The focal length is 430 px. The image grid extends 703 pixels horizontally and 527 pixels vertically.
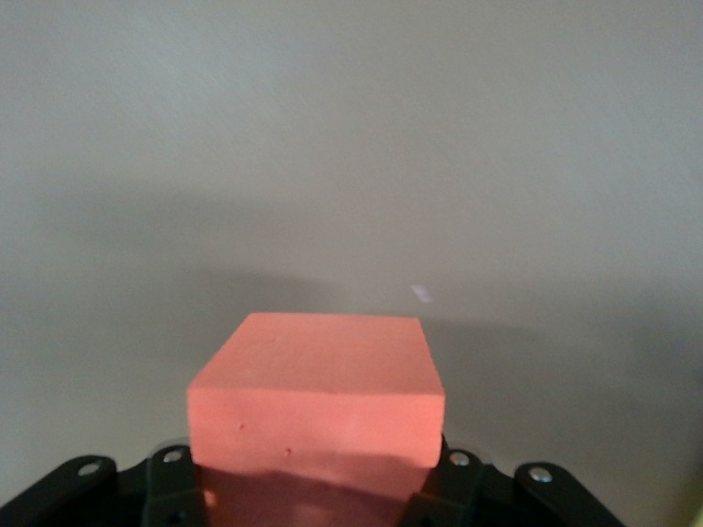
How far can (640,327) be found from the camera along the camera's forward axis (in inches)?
9.83

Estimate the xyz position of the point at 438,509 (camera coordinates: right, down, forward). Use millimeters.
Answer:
(17, 50, 87)

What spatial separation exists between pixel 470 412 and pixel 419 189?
145 mm

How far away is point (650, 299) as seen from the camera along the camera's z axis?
0.807ft

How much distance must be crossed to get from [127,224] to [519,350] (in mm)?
262

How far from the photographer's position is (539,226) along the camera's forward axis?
0.807 ft

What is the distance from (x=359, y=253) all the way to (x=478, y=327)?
8.6 cm

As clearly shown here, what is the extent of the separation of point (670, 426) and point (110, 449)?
1.247ft

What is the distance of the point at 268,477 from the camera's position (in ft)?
0.35

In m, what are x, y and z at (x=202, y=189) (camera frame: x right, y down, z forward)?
(-0.095, -0.049, 0.266)

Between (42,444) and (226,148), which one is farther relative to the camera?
(42,444)

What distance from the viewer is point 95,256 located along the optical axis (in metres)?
0.28

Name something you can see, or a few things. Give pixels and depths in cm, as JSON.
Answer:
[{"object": "orange block", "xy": [320, 396], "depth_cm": 10.3}]

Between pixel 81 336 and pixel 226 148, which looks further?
pixel 81 336

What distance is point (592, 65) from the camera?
0.23 m

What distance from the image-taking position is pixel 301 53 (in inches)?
9.58

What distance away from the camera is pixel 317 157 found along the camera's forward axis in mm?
253

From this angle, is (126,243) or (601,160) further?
(126,243)
